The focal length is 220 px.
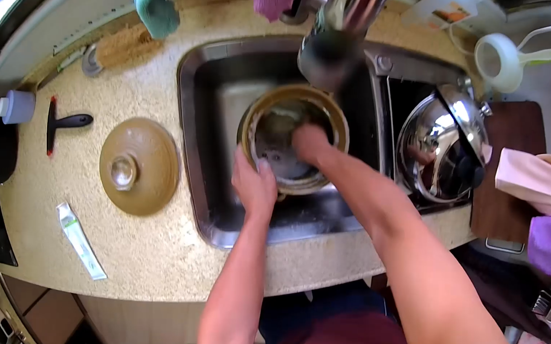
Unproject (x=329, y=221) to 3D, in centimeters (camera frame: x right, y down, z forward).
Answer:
(11.1, 10.1, 44.7)

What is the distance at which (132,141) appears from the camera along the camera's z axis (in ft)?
1.016

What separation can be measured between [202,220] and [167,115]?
20.2cm

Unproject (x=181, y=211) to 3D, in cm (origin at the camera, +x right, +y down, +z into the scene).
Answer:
(-16.7, 6.6, 36.8)

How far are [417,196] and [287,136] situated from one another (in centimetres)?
36.2

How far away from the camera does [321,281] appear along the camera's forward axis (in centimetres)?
41.0

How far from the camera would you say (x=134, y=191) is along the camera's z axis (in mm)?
313

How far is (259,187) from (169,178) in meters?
0.156

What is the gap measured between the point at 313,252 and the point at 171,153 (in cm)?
31.2

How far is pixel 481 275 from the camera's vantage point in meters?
0.364

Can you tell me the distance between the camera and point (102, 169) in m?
0.319

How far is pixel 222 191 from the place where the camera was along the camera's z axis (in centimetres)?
54.6

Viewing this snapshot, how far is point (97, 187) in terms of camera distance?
343 millimetres

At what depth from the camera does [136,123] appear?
324 mm

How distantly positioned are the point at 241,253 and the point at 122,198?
0.747 ft

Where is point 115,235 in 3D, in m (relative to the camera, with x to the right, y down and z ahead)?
(-0.331, 0.120, 0.360)

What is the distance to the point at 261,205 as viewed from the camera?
380 millimetres

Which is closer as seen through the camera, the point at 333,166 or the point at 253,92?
the point at 333,166

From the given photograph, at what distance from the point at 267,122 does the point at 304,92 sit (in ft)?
0.590
